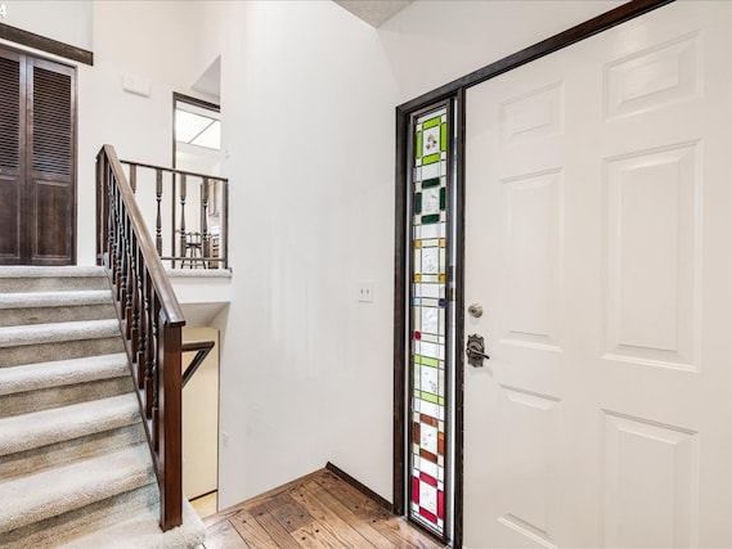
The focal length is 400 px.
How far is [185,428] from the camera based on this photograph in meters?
4.79

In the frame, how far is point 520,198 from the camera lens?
1.47m

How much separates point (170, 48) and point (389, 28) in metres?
3.40

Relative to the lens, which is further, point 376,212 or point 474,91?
point 376,212

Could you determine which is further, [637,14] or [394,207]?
[394,207]

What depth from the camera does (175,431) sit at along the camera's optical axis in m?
1.53

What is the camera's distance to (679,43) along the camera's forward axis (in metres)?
1.13

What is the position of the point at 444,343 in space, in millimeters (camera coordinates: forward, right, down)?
(1748, 339, 302)

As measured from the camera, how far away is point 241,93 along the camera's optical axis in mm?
3378

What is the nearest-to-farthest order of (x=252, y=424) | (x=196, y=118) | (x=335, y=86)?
(x=335, y=86)
(x=252, y=424)
(x=196, y=118)

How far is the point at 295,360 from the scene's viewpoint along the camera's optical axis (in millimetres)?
2634

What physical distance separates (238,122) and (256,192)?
765 millimetres

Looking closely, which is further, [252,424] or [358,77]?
[252,424]

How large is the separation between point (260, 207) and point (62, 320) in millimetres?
1436

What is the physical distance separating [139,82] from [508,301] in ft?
14.1

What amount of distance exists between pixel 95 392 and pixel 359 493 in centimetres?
140

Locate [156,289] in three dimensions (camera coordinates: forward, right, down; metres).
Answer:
(1.65, -0.87, 0.06)

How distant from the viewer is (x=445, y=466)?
172 cm

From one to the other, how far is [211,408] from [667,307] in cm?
506

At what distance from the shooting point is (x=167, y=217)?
14.0 ft

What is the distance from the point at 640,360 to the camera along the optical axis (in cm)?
120

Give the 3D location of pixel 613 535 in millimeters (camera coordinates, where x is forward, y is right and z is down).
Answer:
(1257, 764, 809)

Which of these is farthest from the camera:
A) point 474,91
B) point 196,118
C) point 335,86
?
point 196,118
